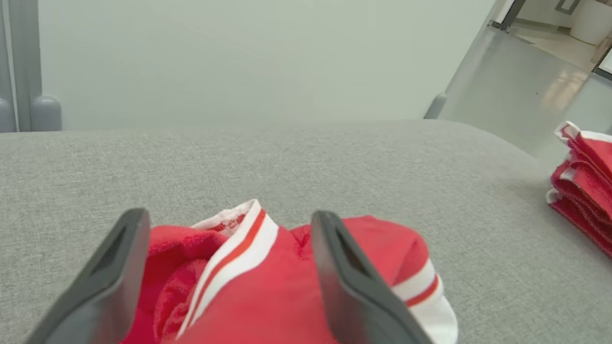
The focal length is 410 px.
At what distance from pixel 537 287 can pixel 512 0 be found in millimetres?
4269

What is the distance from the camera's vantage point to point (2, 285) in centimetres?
15.9

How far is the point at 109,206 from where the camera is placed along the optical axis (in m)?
0.22

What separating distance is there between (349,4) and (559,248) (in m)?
0.58

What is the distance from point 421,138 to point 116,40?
44.1 cm

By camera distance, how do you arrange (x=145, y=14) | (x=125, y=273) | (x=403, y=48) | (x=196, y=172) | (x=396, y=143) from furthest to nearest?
(x=403, y=48) > (x=145, y=14) > (x=396, y=143) > (x=196, y=172) > (x=125, y=273)

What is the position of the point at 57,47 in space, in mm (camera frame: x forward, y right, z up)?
(525, -347, 180)

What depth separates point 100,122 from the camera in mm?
625

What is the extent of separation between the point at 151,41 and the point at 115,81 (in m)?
0.09

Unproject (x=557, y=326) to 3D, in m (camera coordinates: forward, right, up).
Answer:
(0.289, 0.160, -0.100)

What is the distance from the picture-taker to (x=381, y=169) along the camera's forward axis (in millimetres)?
387

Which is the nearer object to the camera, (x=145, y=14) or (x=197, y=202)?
(x=197, y=202)

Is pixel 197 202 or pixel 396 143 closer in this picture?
pixel 197 202

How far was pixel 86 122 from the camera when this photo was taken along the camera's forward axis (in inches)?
23.90

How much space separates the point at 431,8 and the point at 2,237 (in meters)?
0.94

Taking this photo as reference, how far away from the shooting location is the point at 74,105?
58.4cm

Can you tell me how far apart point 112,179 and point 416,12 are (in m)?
0.83

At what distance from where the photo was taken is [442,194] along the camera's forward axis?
0.39 meters

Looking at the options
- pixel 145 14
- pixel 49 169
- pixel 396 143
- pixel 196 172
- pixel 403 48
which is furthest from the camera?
pixel 403 48

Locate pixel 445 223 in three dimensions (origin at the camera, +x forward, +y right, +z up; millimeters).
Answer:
(344, 107, -42)

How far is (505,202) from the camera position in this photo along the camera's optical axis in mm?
419

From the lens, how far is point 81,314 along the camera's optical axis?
0.213 ft

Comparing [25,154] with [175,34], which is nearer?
[25,154]
